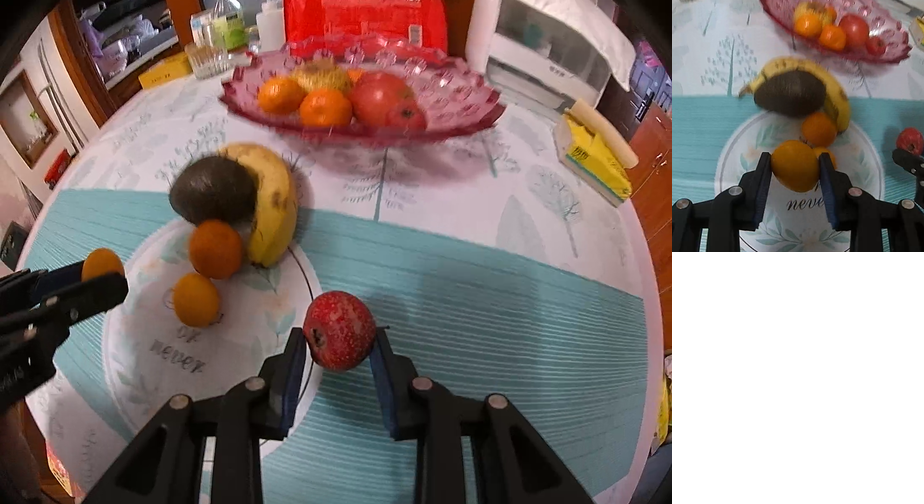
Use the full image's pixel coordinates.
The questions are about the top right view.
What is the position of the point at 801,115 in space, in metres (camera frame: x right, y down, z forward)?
(0.004, -0.012, 0.198)

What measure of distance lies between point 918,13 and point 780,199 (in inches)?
26.29

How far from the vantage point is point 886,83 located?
0.284 metres

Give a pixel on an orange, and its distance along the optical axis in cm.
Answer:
[794,165], 10.8 cm

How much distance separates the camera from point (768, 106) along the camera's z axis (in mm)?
193

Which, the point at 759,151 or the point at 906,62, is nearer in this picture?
the point at 759,151

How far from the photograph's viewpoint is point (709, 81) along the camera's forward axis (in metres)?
0.221

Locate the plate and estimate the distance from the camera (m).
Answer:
(868, 172), 0.211 m

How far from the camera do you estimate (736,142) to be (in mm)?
196

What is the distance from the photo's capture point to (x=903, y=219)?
0.196 ft

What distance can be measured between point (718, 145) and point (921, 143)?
228 millimetres

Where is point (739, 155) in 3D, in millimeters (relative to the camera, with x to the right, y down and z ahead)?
(-66, 34, 191)

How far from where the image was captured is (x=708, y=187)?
169mm

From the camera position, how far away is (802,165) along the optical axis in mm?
108

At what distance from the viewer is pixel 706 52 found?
0.795 feet

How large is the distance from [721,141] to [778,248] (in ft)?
0.449

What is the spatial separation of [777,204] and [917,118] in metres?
0.269

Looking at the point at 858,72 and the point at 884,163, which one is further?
the point at 858,72

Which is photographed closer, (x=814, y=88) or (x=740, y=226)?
(x=740, y=226)
